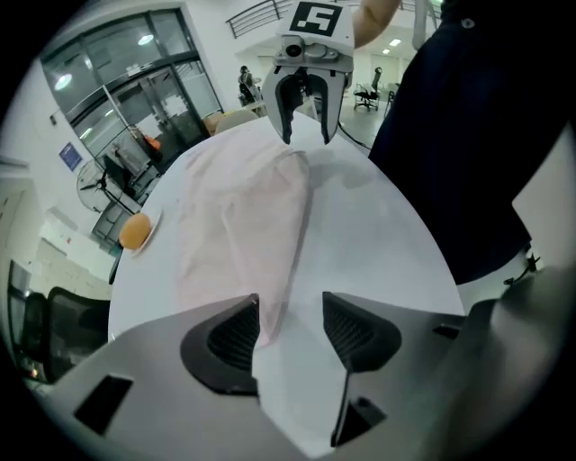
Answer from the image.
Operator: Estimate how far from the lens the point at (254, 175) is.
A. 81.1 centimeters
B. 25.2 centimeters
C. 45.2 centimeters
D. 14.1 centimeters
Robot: B
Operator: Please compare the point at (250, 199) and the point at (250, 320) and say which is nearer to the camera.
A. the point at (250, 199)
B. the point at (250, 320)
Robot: B
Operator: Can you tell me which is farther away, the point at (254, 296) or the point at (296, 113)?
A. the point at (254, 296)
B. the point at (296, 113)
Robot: B
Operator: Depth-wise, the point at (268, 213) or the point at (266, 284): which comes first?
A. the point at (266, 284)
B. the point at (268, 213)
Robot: A
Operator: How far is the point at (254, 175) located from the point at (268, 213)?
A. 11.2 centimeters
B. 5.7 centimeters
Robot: A
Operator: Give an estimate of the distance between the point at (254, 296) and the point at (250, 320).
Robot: 1.7 centimeters
